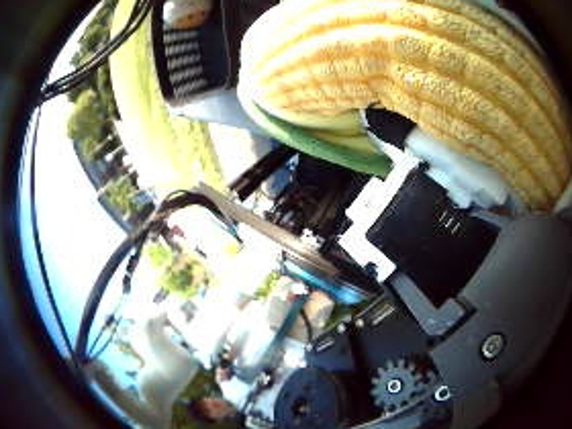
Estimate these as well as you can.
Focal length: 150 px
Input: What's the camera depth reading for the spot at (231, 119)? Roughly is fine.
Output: 41 centimeters
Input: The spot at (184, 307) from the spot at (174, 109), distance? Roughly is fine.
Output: 79 centimeters
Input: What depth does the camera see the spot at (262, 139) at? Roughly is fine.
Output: 113 centimeters
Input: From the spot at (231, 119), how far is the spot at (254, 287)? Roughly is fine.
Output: 48 centimeters
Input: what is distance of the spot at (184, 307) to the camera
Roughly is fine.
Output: 32 centimeters
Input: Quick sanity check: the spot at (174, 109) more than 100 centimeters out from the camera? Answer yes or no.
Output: no
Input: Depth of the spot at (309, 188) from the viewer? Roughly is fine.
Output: 54 centimeters
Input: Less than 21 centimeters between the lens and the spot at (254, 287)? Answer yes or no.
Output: no
